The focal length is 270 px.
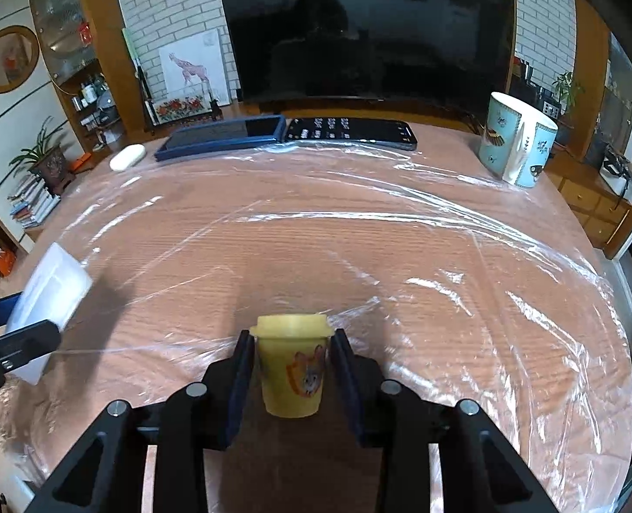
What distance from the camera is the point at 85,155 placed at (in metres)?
1.253

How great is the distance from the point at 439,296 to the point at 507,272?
2.59 inches

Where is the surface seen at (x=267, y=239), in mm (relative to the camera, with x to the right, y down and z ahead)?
(-34, -12, 185)

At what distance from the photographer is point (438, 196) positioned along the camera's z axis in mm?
209

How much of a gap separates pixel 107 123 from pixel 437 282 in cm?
193.2

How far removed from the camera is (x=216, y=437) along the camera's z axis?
0.058 metres

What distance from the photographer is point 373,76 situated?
934mm

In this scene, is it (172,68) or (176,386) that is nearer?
(176,386)

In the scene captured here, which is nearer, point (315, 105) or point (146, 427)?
point (146, 427)

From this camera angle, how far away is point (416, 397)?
7.0cm

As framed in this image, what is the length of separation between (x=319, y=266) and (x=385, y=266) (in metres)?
0.041

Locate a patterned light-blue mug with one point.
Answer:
(518,139)

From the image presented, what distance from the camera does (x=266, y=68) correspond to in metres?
0.927

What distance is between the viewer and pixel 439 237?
179 millimetres

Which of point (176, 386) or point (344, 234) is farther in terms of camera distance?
point (344, 234)

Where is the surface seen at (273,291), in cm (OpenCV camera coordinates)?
(-2.5, 2.1, 15.8)

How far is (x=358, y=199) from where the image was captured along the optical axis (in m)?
0.207

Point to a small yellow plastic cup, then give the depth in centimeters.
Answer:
(291, 374), 9.9 centimeters

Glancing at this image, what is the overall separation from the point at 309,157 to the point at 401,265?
0.478 feet
